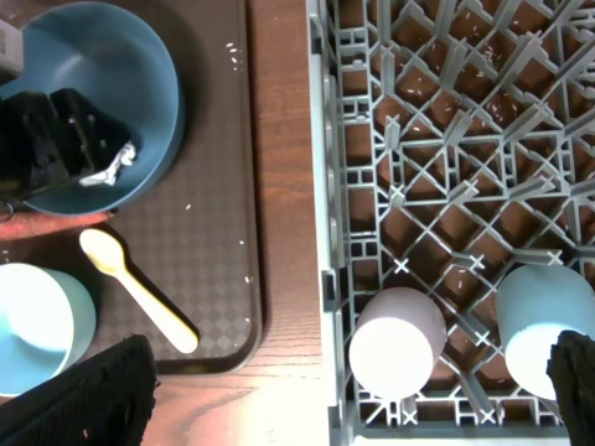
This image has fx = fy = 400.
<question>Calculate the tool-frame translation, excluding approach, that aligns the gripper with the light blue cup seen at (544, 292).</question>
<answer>Move the gripper 5.5in right and 3.6in down.</answer>
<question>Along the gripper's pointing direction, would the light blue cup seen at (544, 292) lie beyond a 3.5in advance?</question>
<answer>Yes</answer>
